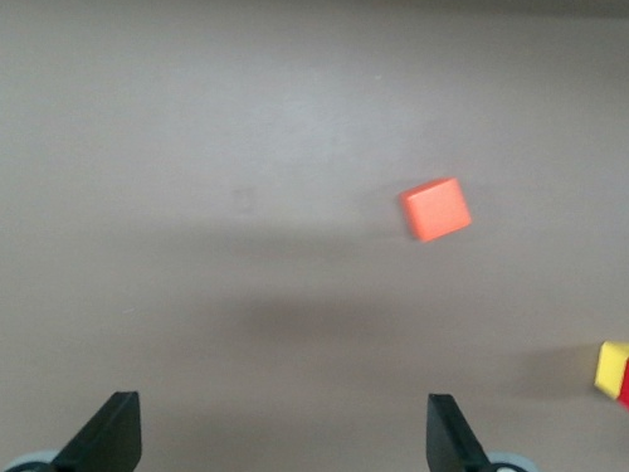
How far into the scene is the point at (135,369), counting from the camera? Give it in inches. Tell me briefly.
21.8 inches or so.

How far into the scene is the point at (497,59), counting from the camera? Give it in inches. Tell me briefly.
20.1 inches or so.

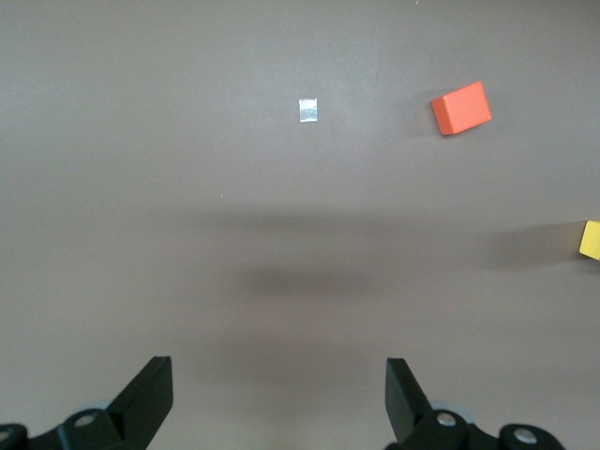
How far into the scene is the point at (85,390), counting from the camera? Give it in inches. Tell me briefly.
24.6 inches or so.

How far into the scene is the point at (567,52), counting from the camera? Give it in inches. Tell me briefly.
18.7 inches or so.

